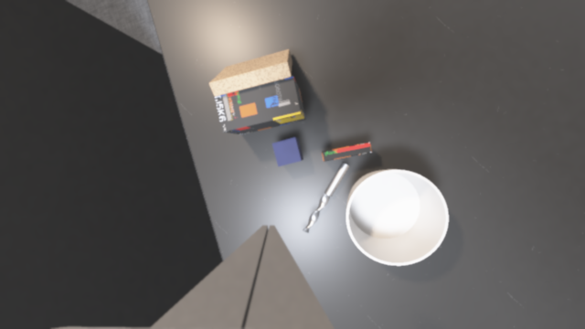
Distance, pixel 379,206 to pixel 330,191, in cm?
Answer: Approx. 6.2 centimetres
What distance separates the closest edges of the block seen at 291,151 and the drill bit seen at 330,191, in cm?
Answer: Approx. 4.2 centimetres
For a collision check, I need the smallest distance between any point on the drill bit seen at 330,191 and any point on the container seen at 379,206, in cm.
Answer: Approx. 1.6 centimetres
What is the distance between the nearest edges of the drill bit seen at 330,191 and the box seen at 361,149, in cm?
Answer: Approx. 0.6 centimetres
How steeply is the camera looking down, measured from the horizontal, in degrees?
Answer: Approx. 81 degrees
